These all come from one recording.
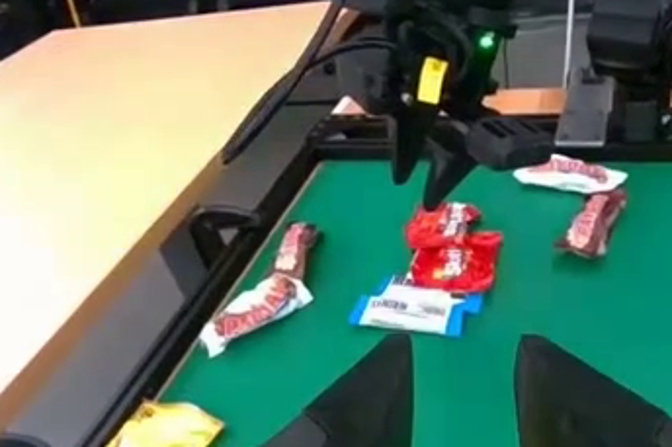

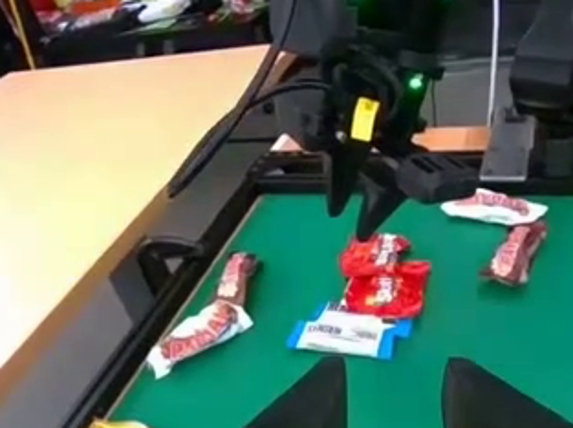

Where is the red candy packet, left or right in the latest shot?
right
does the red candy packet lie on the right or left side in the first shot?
right
